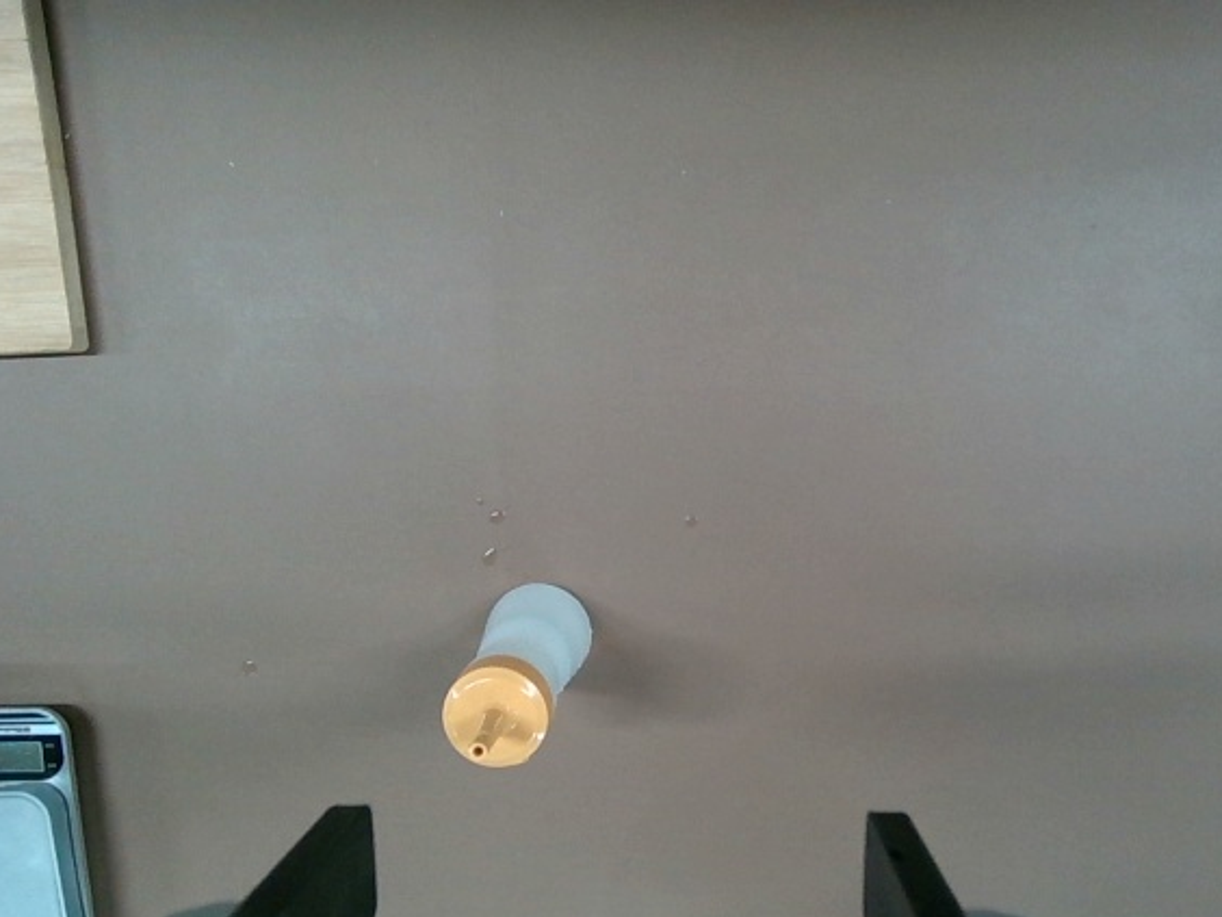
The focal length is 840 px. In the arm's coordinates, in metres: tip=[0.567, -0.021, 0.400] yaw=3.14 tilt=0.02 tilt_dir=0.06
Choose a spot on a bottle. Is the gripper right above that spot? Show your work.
Bottle: pixel (514, 688)
Going straight down, the gripper lands at: (674, 542)
Offset right in the picture ≈ -0.075 m
Offset up in the picture ≈ -0.048 m
Picture right, in the arm's axes = (cos(yaw), sin(yaw)) = (cos(3.14), sin(3.14)) = (-1.000, 0.002)
Picture up, in the arm's axes = (-sin(yaw), cos(yaw)) = (-0.002, -1.000)
Move = offset right * picture right + offset up * picture up = -0.075 * (-1.000, 0.002) + (-0.048) * (-0.002, -1.000) = (0.075, 0.048) m
New position = tip + move = (0.567, -0.021) + (0.075, 0.048) = (0.642, 0.027) m
Length of the move = sqrt(0.075^2 + 0.048^2) = 0.089 m
Lined up (within 0.02 m)? 0.089 >= 0.02, so no
